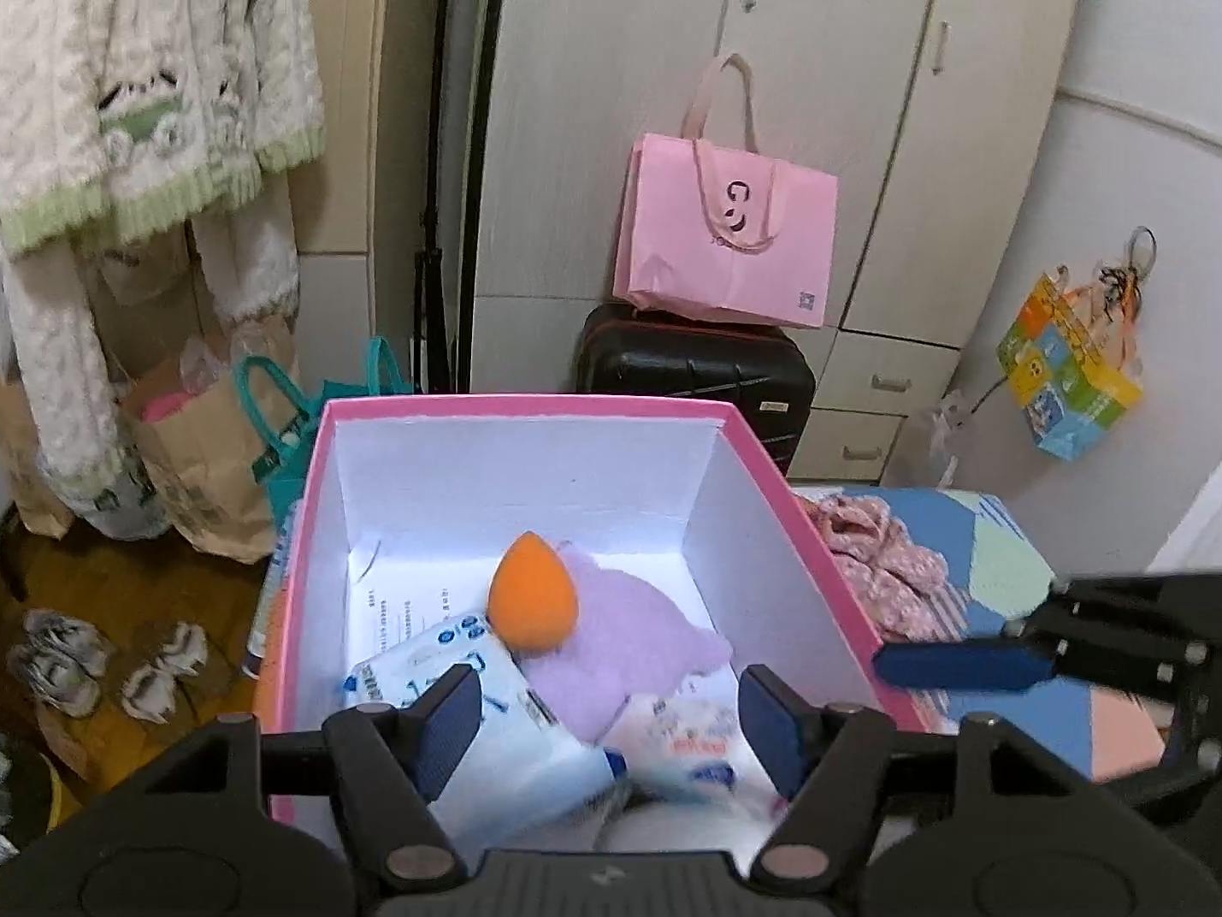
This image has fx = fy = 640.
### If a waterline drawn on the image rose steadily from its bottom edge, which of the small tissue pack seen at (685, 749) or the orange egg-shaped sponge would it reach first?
the small tissue pack

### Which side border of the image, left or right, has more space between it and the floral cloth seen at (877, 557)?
left

